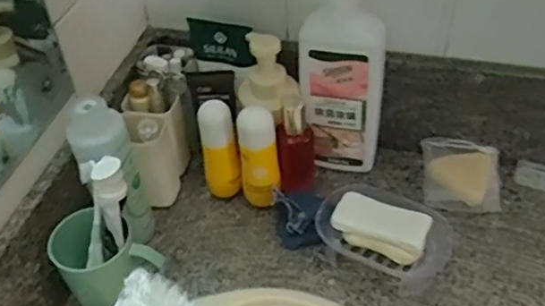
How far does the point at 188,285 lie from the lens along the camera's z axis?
701 millimetres

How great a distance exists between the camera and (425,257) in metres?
0.677

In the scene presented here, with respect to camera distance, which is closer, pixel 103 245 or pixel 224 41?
pixel 103 245

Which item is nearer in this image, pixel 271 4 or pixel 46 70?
pixel 46 70

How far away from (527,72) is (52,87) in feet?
1.745

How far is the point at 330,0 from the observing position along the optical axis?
65.8cm

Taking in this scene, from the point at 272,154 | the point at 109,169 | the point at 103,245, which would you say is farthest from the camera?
the point at 272,154

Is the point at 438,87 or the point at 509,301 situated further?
the point at 438,87

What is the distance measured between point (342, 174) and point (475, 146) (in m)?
0.176

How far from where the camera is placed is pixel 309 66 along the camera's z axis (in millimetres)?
704

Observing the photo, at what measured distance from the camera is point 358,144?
771 millimetres

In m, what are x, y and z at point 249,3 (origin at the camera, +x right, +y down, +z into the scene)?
(-0.029, -0.186, 0.745)

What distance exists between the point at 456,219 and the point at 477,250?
48mm

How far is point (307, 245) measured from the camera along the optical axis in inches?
28.66

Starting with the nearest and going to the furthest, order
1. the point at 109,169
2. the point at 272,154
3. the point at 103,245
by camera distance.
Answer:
the point at 109,169 → the point at 103,245 → the point at 272,154

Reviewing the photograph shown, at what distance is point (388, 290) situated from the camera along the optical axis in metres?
0.685

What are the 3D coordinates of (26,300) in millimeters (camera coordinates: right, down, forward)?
(-252, 151, 613)

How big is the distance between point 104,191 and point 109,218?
30mm

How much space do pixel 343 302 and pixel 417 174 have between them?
0.694 ft

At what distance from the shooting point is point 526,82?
27.72 inches

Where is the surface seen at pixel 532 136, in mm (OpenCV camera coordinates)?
(327, -21, 756)

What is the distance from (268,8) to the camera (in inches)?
29.19

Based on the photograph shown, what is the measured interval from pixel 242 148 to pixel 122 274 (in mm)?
198
